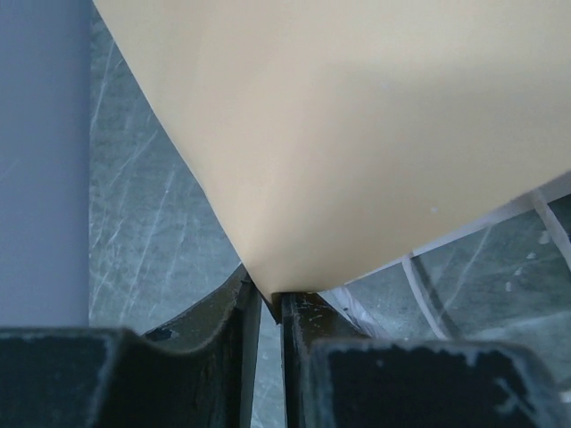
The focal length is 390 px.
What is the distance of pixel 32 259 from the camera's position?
0.399 meters

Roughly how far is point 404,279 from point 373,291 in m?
0.022

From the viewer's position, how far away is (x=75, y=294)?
44.1cm

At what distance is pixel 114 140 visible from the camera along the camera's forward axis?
375 millimetres

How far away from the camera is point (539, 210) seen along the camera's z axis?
18.9cm

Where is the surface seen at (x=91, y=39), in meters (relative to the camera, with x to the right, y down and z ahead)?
(-0.191, -0.172, 0.378)

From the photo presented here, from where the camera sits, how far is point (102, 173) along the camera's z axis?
393mm

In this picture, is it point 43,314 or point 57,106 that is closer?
point 57,106

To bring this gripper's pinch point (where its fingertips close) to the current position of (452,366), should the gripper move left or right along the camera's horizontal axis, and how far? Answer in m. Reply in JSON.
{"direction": "right", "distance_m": 0.019}

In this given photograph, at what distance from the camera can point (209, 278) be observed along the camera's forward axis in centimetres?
32.4

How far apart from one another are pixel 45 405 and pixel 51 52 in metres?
0.435

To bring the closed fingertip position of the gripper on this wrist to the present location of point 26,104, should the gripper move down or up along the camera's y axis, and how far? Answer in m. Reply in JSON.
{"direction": "up", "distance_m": 0.122}

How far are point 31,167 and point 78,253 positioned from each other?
4.19 inches

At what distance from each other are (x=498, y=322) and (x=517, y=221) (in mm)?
56

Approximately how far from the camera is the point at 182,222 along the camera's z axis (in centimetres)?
33.5

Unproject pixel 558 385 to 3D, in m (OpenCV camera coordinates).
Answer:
(0.139, 0.087, 0.192)

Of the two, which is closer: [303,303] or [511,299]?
[303,303]

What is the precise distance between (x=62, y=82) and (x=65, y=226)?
15.0 cm

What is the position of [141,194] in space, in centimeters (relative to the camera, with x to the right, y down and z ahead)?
(-13.5, -1.8, 36.2)

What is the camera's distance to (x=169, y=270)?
352mm

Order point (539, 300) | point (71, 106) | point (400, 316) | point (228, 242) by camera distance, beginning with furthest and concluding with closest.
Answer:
point (71, 106), point (228, 242), point (400, 316), point (539, 300)

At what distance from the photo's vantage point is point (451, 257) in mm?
214

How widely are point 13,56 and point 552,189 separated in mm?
430

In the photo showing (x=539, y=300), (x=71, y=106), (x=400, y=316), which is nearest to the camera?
(x=539, y=300)

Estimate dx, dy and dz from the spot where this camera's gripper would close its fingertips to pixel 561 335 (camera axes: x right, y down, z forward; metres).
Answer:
(0.144, 0.043, 0.040)

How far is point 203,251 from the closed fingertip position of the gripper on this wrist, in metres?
0.186

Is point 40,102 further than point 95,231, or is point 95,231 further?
point 95,231
